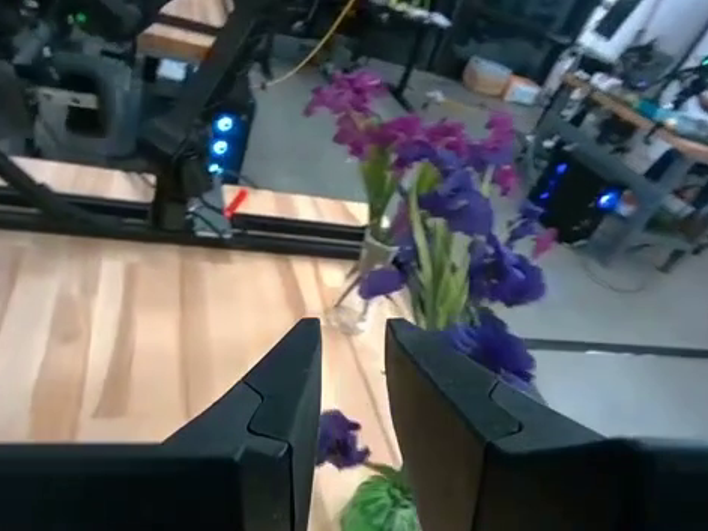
Q1. So how far away from us is pixel (42, 53) in this picture in feet?
A1. 1.1 feet from the camera.

Q2. From the camera's point of view, is pixel (675, 125) or pixel (125, 89) farther away?
A2. Pixel (675, 125) is further.

Q3. What is the distance between the camera and pixel (108, 23) in feet?
A3. Around 1.3 feet.

